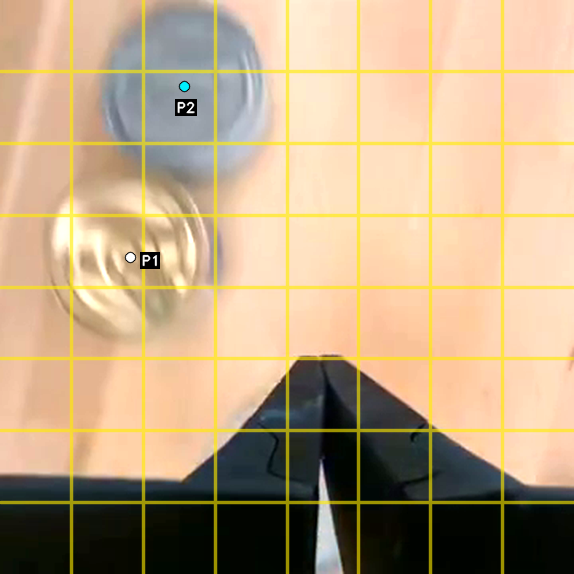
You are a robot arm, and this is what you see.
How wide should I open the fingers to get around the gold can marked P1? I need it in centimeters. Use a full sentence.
Width-wise, the gold can marked P1 comes in at 7.9 cm.
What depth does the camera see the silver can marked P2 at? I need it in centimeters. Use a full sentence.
The distance from the camera to the silver can marked P2 is 25.9 cm.
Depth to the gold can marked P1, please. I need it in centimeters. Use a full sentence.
In camera coordinates, the gold can marked P1 has a depth of 25.3 cm.
